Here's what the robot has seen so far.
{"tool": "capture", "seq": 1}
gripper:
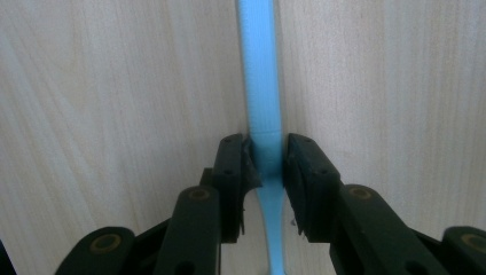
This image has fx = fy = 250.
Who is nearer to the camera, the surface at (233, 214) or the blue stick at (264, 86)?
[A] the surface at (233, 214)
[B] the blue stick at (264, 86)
[A]
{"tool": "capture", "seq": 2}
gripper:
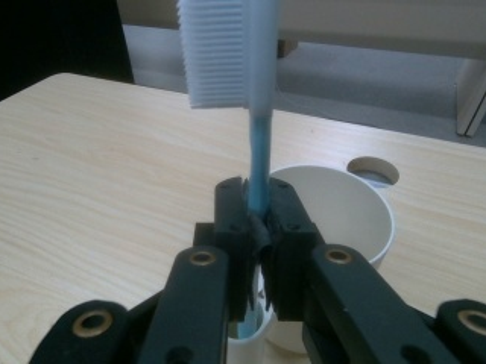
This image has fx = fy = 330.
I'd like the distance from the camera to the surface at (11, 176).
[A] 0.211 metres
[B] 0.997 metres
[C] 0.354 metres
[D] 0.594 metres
[C]
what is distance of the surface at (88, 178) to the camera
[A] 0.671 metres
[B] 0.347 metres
[B]
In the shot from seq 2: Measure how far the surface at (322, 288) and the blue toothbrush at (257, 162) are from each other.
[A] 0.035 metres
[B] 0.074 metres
[A]
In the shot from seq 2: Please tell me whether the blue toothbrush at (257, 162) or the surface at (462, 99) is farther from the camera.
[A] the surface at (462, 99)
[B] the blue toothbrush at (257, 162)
[A]
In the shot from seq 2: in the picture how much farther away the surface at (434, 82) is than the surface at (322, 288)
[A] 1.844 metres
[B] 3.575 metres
[A]
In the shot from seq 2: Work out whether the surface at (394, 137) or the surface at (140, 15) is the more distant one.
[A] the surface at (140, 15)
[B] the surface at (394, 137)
[A]
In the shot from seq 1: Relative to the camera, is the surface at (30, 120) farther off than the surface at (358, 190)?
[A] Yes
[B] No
[A]
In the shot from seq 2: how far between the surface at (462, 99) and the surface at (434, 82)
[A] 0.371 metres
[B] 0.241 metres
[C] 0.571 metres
[A]
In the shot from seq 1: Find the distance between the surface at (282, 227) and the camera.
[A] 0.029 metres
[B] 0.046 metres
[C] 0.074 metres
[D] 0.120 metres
[D]
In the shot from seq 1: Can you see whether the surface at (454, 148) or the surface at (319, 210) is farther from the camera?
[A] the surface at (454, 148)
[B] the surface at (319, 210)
[A]
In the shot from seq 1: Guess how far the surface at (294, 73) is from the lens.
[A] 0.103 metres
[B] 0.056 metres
[A]
